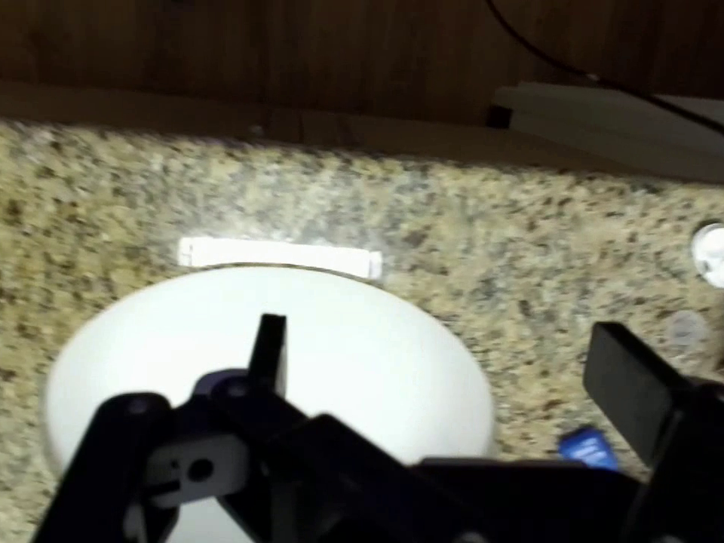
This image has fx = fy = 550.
So how far away from us is point (164, 510) in this picture? It's about 110 mm away.
If you measured from the camera, would point (527, 376) or point (114, 190) be closer? Point (114, 190), by the look of it.
What's the distance from my viewpoint to point (461, 366)? It's roughly 509 mm from the lens.
I'm wondering how far point (17, 137) is from point (93, 276). approx 117 mm
Point (17, 137) — depth? Roughly 400 mm.
